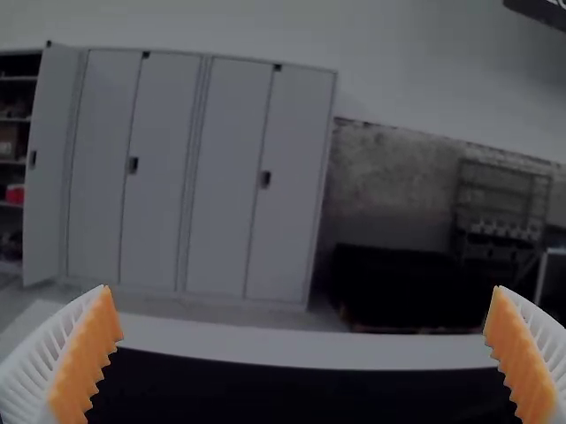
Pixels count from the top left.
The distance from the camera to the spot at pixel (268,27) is 351 cm.
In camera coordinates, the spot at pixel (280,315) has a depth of 336 cm.
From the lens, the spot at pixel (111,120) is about 318 cm away.
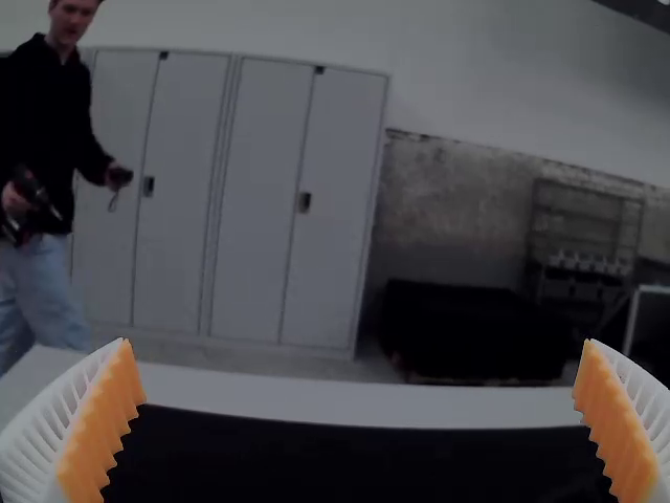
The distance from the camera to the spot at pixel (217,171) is 321 cm.
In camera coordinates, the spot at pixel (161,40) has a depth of 329 cm.
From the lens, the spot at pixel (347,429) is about 95 cm away.
